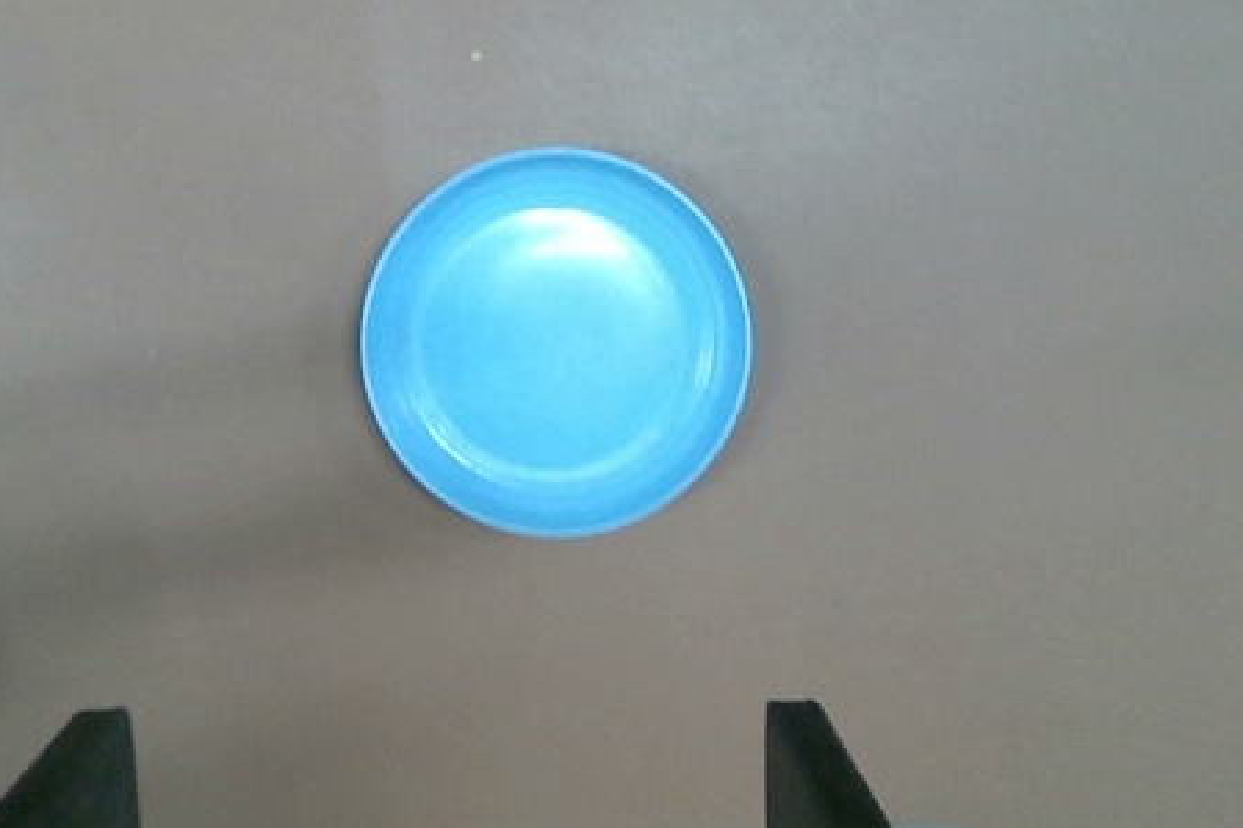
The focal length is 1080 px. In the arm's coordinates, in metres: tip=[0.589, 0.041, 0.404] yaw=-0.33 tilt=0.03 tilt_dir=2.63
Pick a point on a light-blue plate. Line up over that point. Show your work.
Light-blue plate: pixel (555, 319)
Going straight down, the gripper lands at: (518, 362)
Gap right in the picture ~ 0.019 m
Gap up in the picture ~ 0.022 m
Picture right, in the arm's axes = (cos(yaw), sin(yaw)) = (cos(-0.33), sin(-0.33)) = (0.946, -0.324)
Picture up, in the arm's axes = (-sin(yaw), cos(yaw)) = (0.324, 0.946)
Move = gap right * picture right + gap up * picture up = 0.019 * (0.946, -0.324) + 0.022 * (0.324, 0.946) = (0.025, 0.015) m
Goal = tip + move = (0.589, 0.041) + (0.025, 0.015) = (0.614, 0.056) m
Distance to move = sqrt(0.025**2 + 0.015**2) = 0.029 m
Lined up before moving (within 0.02 m)? 0.029 >= 0.02, so no
